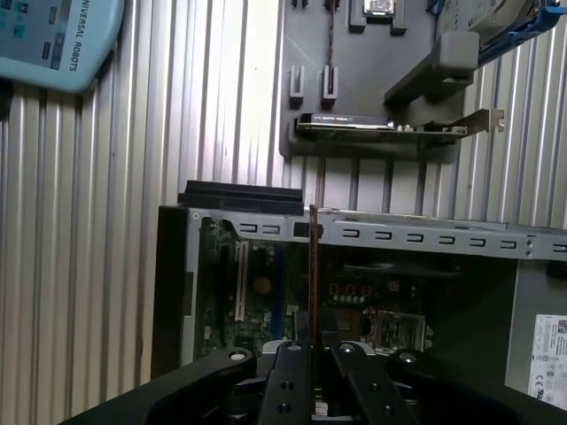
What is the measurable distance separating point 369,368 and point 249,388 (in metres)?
0.035

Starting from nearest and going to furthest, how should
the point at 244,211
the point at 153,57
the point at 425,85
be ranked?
the point at 244,211, the point at 425,85, the point at 153,57

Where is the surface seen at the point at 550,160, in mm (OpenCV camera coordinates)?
(317, -66, 411)

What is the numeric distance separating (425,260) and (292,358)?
0.183 m

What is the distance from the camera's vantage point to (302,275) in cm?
39.7

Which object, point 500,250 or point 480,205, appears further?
point 480,205

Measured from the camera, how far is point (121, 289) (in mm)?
402

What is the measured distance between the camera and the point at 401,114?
395mm

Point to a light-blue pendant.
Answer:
(54, 35)

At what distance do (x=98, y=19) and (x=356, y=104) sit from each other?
28.3 centimetres

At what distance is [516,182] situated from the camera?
16.18 inches

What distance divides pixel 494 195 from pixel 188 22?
40.5 centimetres

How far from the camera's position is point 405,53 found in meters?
0.390

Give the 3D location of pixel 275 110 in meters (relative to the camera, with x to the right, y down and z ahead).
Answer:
(-0.009, -0.120, 0.396)

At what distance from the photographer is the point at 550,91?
1.337 feet

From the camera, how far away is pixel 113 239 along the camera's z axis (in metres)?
0.398

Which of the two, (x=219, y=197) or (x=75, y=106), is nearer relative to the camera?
(x=219, y=197)

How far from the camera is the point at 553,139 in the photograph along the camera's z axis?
41.0 cm

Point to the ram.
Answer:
(314, 265)
